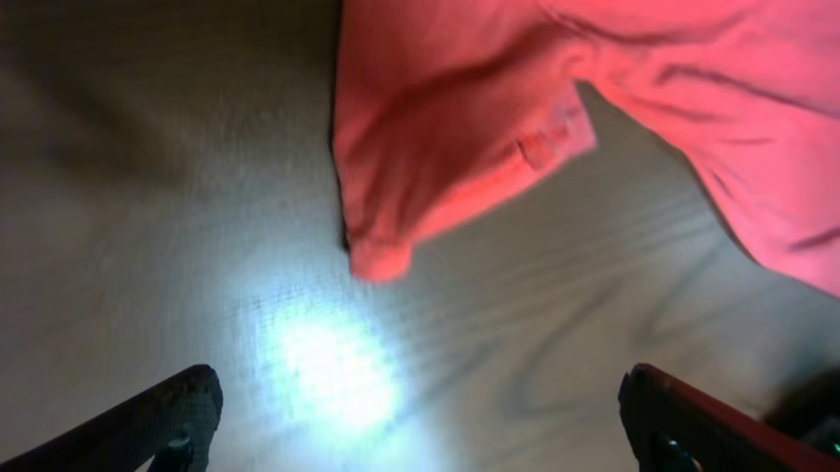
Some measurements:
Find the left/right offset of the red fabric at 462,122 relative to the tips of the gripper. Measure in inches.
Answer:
0.6 in right.
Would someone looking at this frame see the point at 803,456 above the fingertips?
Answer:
No.
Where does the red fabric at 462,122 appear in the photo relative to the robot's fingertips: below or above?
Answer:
Above.
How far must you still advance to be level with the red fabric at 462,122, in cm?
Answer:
About 8.0 cm.
